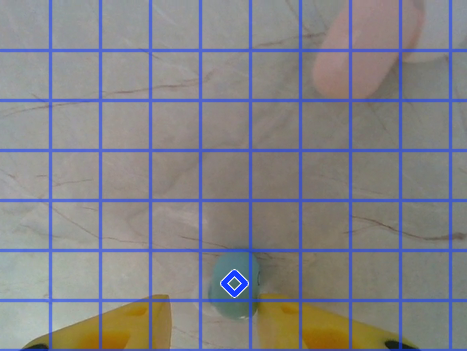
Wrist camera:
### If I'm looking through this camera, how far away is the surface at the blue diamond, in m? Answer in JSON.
{"answer_m": 0.091}

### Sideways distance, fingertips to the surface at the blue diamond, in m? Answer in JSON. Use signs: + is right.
{"right_m": 0.006}

